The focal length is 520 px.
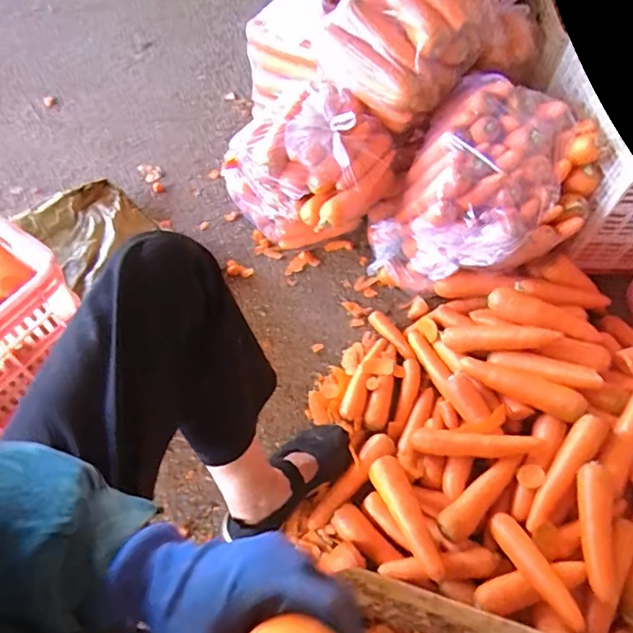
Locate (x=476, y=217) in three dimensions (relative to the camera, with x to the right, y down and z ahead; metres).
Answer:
(0.275, -0.171, 0.891)

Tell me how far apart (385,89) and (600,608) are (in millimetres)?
892

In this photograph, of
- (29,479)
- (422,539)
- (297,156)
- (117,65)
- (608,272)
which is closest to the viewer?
(29,479)

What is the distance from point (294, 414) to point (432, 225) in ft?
1.373

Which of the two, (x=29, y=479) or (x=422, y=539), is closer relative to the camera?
(x=29, y=479)

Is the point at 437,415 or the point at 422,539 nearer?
the point at 422,539

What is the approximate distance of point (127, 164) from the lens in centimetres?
135.6

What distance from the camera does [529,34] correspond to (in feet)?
3.830

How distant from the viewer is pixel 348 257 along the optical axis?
114.3 cm

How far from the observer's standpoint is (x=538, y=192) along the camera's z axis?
872 millimetres

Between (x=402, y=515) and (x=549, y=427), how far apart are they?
0.287 meters

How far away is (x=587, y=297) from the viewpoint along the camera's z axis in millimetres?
993

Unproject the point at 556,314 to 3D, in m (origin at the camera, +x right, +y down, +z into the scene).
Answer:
(0.411, -0.003, 0.889)

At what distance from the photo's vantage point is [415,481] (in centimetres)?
83.8

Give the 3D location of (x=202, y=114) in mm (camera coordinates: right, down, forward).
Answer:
(-316, -557, 1432)

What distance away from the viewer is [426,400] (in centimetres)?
91.6

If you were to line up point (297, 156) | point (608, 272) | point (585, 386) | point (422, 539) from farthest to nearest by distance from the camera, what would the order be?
point (608, 272) > point (297, 156) > point (585, 386) > point (422, 539)

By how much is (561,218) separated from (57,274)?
81.0cm

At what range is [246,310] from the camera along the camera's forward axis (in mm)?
1029

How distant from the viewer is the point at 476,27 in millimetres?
959

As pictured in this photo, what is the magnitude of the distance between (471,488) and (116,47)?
1.692m

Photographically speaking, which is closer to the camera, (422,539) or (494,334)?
(422,539)

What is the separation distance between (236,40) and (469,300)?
49.61 inches
